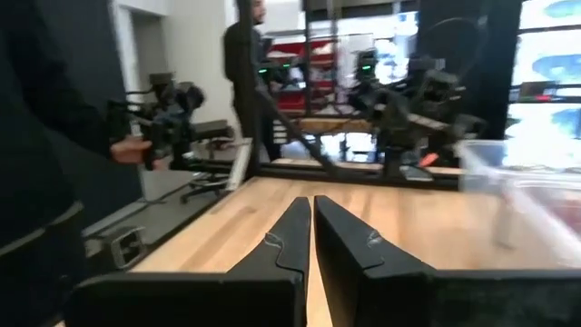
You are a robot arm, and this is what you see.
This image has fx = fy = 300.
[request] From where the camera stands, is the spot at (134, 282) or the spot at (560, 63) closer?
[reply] the spot at (134, 282)
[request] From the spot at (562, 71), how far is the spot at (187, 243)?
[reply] about 10.0 ft
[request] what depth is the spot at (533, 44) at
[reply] about 7.5 ft
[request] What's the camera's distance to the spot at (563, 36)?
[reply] about 7.4 ft
